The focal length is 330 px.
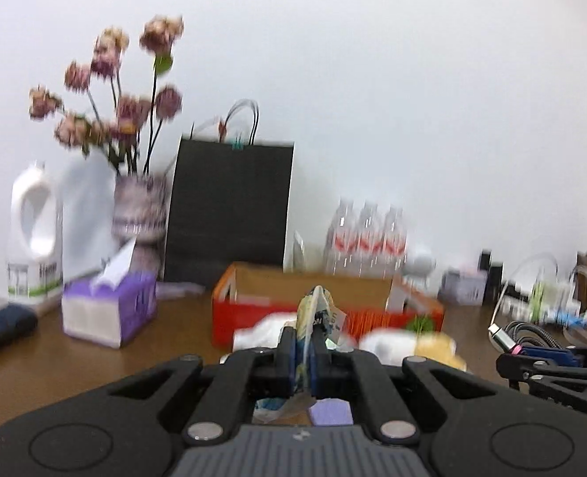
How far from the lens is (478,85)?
2.585 ft

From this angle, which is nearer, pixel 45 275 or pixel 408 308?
pixel 45 275

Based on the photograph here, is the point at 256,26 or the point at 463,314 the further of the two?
the point at 256,26

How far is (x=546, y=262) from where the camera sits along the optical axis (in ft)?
2.822

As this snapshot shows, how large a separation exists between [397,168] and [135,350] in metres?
0.711

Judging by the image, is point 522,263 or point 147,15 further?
point 522,263

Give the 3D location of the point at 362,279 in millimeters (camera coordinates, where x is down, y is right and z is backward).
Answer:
(82, 140, -653)

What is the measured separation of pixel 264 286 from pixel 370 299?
217mm

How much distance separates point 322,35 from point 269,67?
17.2 cm

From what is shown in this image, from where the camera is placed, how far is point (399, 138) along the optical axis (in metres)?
0.794

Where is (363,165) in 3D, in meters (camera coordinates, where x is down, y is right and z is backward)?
(-0.182, 0.173, -0.796)

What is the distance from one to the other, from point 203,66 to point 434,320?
2.553 ft

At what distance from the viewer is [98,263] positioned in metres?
0.782

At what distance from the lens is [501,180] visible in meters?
0.821

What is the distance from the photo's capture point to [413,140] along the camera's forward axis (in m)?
0.797

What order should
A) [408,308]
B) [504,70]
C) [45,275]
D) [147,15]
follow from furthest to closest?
[504,70] > [147,15] > [408,308] > [45,275]

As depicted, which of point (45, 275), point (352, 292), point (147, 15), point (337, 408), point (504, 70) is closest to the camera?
point (337, 408)

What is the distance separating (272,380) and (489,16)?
1224mm

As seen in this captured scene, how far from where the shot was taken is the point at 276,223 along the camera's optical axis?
2.255 feet

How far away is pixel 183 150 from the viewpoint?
0.659 metres

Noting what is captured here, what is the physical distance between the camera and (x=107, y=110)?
0.735 meters

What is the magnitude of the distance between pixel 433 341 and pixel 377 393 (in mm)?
332

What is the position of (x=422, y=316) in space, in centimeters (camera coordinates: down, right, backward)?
(10.9, 18.2, -43.3)
